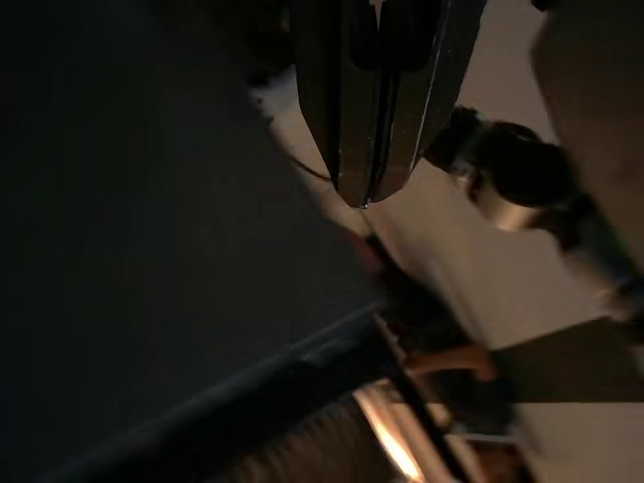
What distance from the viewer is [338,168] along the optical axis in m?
0.09

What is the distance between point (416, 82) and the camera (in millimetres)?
70

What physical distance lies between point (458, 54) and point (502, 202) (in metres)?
0.30

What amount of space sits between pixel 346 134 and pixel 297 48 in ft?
0.06

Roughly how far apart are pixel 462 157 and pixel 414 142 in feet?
1.00

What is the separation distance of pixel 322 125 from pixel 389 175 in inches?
0.81

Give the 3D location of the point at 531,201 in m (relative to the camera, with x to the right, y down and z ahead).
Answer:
(0.172, -0.039, 0.327)

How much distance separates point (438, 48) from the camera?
0.220ft

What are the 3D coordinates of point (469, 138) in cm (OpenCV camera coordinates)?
(13.2, -10.0, 35.8)

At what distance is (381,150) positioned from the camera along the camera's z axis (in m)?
0.09

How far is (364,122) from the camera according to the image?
3.01 inches

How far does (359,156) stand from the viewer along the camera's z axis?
84mm

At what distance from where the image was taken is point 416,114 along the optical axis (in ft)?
0.25

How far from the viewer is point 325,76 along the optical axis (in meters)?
0.07

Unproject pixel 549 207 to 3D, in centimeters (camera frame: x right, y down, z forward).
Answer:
(18.7, -3.4, 32.6)

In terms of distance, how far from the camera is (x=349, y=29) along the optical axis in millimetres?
65
